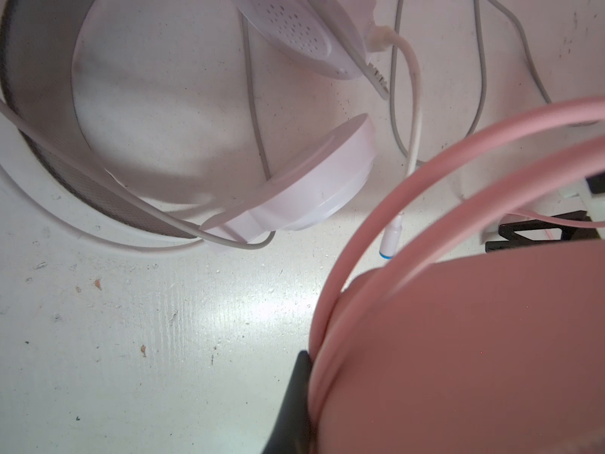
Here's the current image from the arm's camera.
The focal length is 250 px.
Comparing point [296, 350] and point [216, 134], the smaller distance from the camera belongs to point [216, 134].
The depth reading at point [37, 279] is 190 mm.
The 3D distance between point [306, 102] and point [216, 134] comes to 79 mm.
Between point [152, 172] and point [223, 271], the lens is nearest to point [152, 172].
